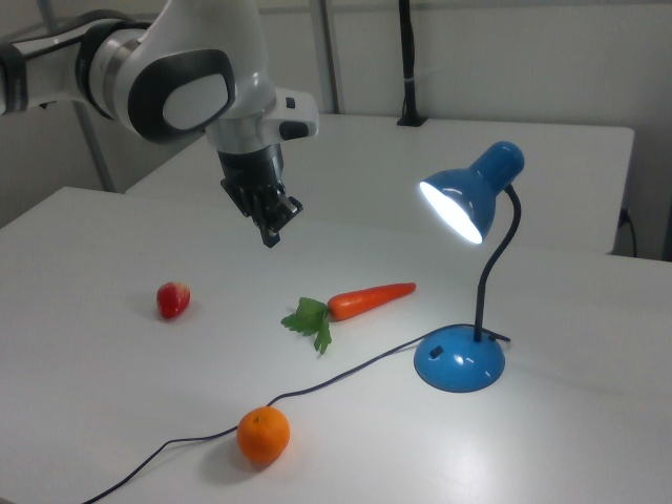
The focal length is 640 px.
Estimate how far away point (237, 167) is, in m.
0.74
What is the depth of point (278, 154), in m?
0.76
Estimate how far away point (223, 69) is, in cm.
61.6
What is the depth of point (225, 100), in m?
0.63
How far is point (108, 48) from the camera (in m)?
0.61
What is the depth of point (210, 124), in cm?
69.7
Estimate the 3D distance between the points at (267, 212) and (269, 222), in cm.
1.7
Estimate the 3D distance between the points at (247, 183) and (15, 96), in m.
0.26
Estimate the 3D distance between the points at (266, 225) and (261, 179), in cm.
9.1
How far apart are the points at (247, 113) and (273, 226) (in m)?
0.18
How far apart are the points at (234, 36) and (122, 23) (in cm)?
11.9
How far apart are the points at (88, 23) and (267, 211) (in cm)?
29.6
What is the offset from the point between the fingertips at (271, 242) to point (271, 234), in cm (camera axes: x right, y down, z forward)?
0.3, -0.9, -2.8
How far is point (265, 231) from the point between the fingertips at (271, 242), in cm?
3.4
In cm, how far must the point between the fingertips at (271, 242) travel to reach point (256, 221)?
4.8
